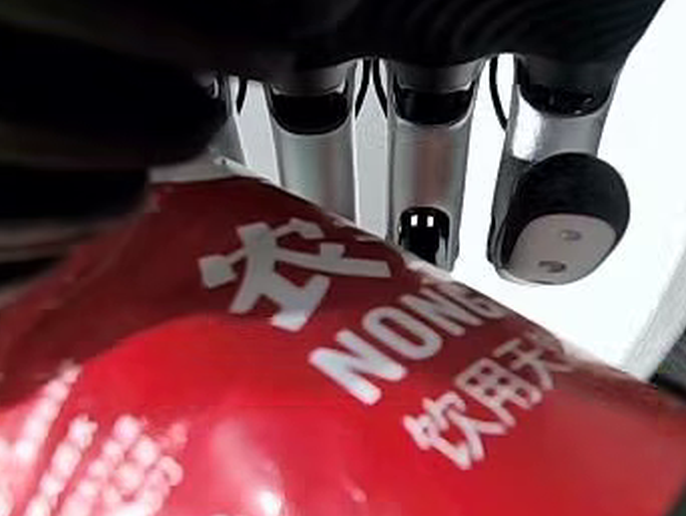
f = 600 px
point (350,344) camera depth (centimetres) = 7
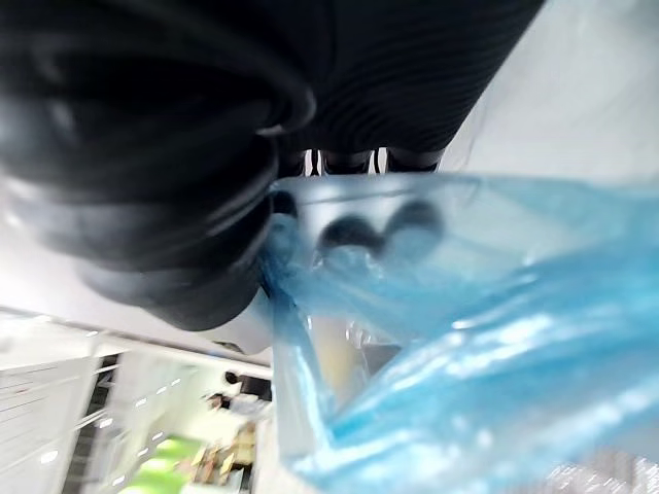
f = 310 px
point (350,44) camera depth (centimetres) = 5
